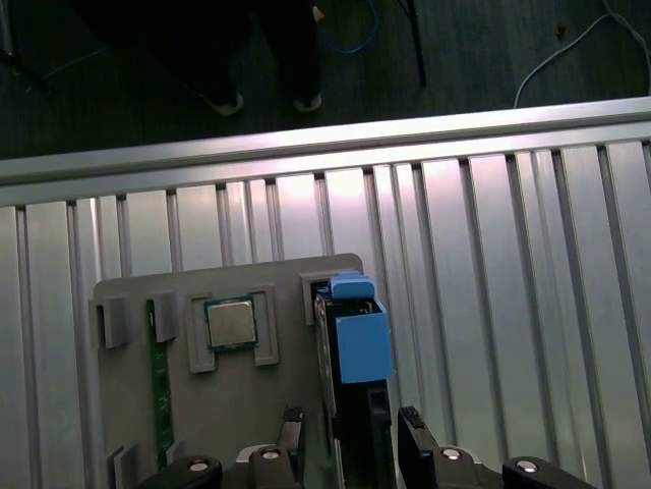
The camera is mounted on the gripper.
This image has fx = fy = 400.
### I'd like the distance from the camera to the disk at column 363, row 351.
0.158 meters.

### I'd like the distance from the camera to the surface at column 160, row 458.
0.277 meters.

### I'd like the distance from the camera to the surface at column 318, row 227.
0.322 meters.

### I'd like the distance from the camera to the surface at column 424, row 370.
0.316 meters.

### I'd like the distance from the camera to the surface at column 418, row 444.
0.114 meters.

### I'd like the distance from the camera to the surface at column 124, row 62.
1.174 meters.

